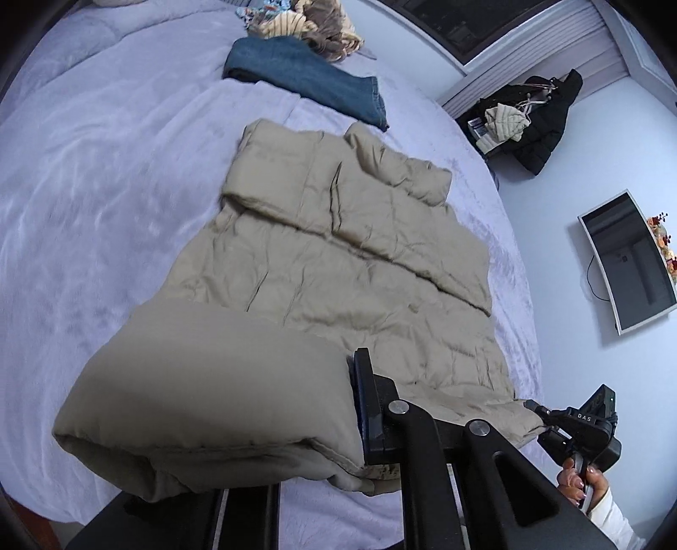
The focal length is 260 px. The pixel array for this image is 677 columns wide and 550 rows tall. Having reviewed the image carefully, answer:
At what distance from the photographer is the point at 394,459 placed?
2.53 inches

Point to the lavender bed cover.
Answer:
(105, 190)

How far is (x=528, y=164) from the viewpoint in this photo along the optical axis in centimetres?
141.8

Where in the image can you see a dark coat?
(546, 123)

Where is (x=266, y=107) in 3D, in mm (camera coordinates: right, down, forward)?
(-132, -336, 385)

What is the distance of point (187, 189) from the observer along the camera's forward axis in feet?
0.824

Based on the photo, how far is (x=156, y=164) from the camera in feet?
0.751

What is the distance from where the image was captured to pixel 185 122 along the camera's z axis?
0.268 m

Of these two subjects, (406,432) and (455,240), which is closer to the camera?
(406,432)

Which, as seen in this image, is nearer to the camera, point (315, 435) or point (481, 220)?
point (315, 435)

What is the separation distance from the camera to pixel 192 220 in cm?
24.9

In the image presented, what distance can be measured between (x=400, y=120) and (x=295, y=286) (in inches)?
30.05

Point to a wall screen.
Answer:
(626,262)

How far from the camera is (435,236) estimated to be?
0.427 meters

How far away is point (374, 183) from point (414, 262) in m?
0.143

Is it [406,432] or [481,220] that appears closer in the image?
[406,432]

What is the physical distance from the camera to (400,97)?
86.3cm

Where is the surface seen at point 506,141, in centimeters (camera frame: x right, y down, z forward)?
(124.5, -109.3, 140.5)

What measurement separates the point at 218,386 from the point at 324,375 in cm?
4.0

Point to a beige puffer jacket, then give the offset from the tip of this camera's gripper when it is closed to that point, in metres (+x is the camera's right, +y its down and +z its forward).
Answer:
(338, 253), offset (0.001, -0.078, 0.185)

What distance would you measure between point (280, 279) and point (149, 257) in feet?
0.461
